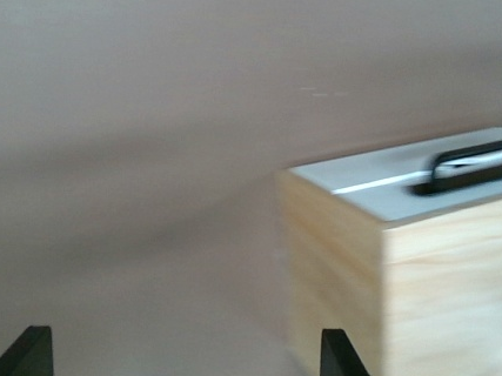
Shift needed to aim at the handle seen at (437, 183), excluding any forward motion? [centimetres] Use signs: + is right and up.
[+23.0, +1.8]
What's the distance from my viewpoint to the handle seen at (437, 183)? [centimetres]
45.3
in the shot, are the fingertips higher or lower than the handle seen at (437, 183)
lower
